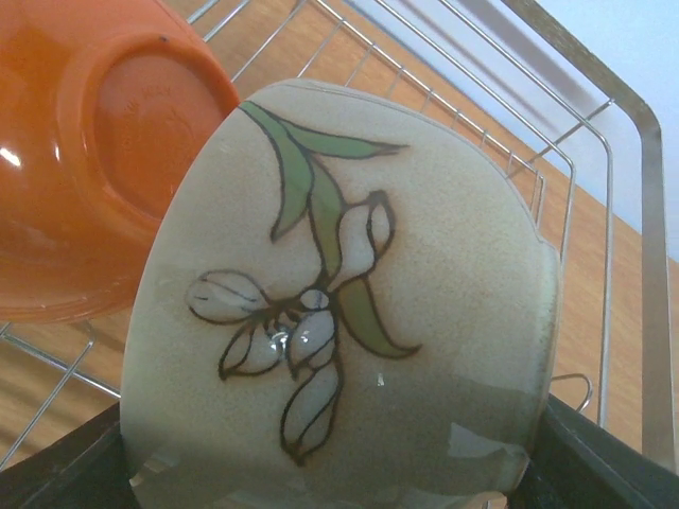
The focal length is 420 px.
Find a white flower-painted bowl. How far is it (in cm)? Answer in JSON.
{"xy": [345, 317], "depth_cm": 6.5}
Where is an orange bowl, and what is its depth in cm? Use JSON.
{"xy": [114, 92], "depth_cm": 9.6}
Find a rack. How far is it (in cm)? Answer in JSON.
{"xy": [524, 164], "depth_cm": 39.7}
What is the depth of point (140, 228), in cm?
9.9
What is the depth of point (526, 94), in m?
0.370
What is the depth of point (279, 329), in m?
0.064
